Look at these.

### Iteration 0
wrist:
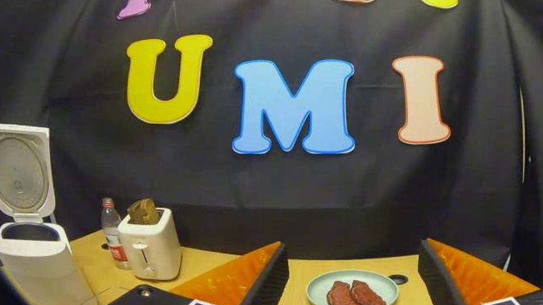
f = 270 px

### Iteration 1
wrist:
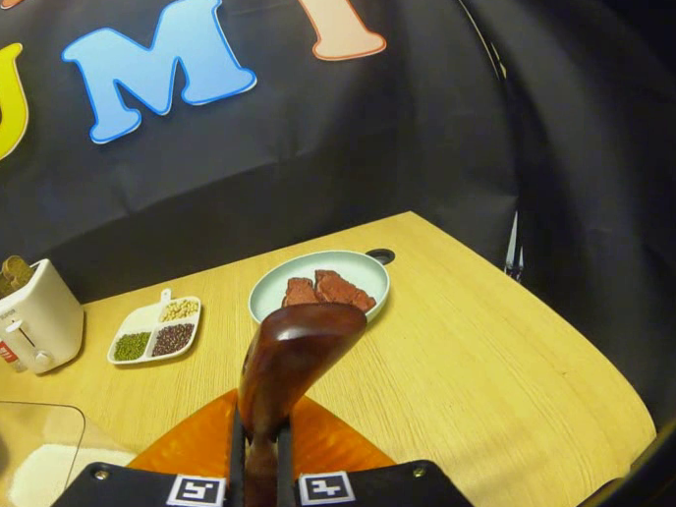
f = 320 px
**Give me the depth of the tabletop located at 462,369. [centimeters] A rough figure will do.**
29 cm

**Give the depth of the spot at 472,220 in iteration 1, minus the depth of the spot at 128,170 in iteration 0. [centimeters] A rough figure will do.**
-16 cm

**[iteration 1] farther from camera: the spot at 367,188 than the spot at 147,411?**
Yep

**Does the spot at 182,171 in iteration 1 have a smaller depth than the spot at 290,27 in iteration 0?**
Yep

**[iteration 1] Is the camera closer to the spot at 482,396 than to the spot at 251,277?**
Yep

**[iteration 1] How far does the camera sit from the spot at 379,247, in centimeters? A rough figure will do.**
56 cm

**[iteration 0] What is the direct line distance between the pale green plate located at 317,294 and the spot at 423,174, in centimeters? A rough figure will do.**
49 cm

